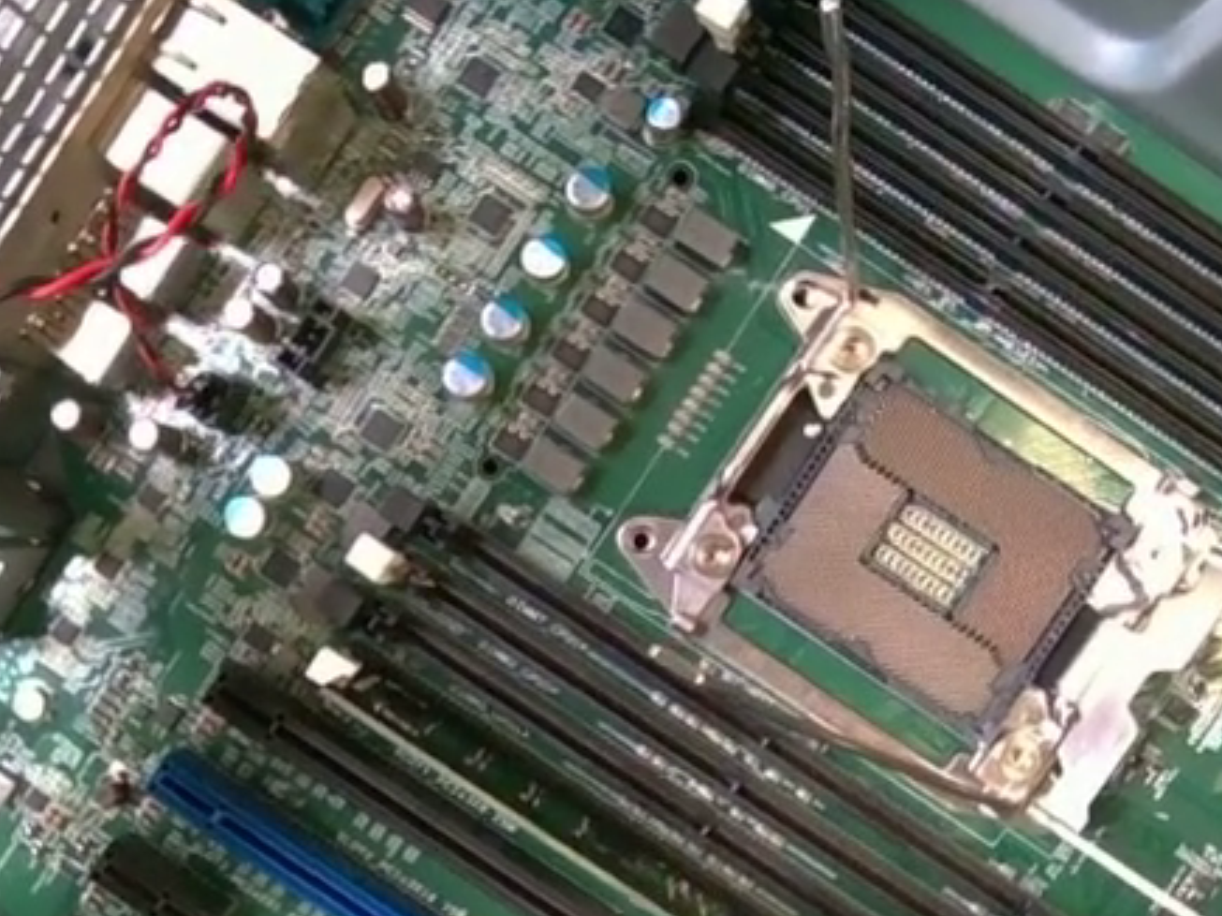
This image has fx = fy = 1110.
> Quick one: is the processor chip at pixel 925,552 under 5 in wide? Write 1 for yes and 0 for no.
1
